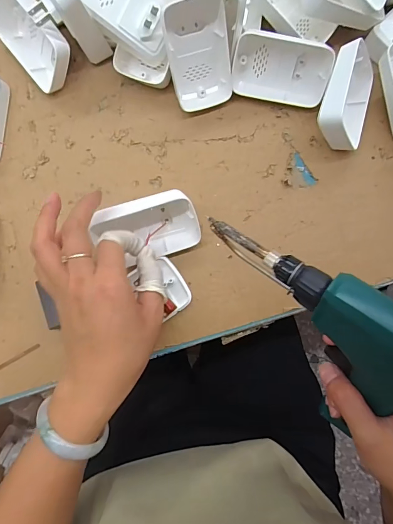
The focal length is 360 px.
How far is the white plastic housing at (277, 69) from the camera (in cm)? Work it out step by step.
Opposite edges: (233, 59), (329, 79)
Real span ≈ 10.2 cm
Span in the image = √((329 − 233)² + (79 − 59)²) = 98 px
Depth = focal length × real span ÷ span in the image = 360 × 10.2 ÷ 98 = 37.5 cm
